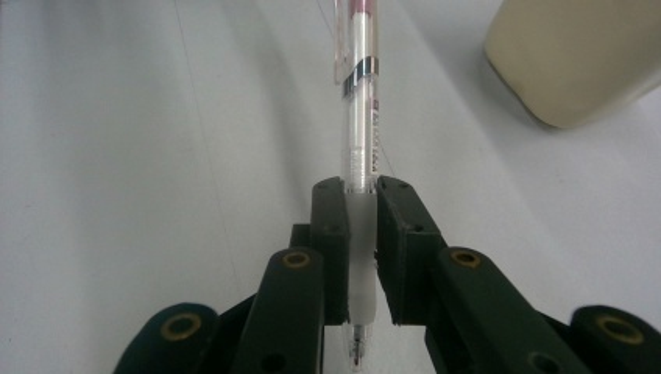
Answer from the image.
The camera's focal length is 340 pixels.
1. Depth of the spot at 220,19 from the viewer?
Approximately 8.7 in.
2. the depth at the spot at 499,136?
7.6 in, roughly.
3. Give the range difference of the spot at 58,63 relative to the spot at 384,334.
About 2.0 in further away.
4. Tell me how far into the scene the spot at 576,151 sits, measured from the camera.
The spot at 576,151 sits about 7.6 in away.
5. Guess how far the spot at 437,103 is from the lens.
Close to 7.9 in.
